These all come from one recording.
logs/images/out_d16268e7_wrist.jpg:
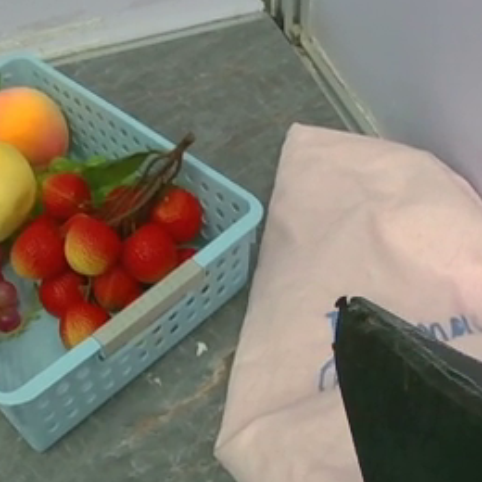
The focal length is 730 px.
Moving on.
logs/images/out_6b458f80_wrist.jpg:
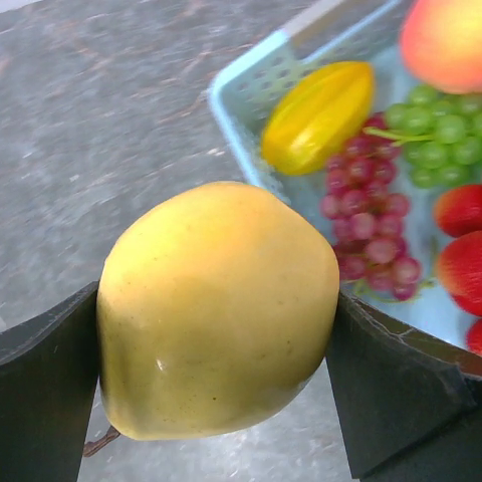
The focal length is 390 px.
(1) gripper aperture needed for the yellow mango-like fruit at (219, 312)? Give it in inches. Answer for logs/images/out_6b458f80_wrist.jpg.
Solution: Roughly 2.8 inches.
